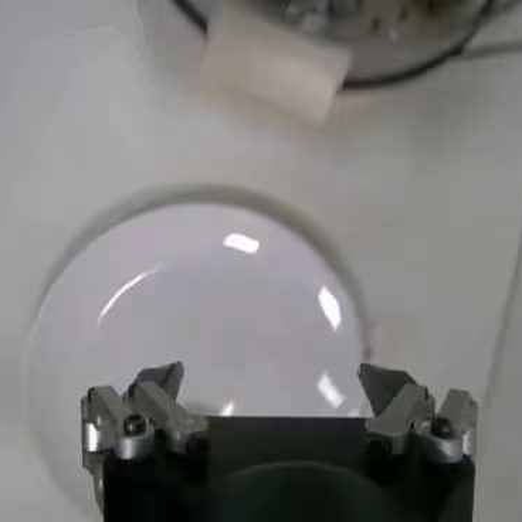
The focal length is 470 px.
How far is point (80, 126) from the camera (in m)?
0.428
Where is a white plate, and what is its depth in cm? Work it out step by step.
Position in the image: (199, 287)
Edge pixels: (27, 391), (339, 282)
Span in pixels = sqrt((339 - 27)**2 + (391 - 282)**2) = 330 px
Physical span ~ 30.3 cm
Distance from the camera = focal length * physical span / span in pixels = 470 * 30.3 / 330 = 43.2 cm
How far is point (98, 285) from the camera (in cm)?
41.9
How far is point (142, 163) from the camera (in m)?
0.436
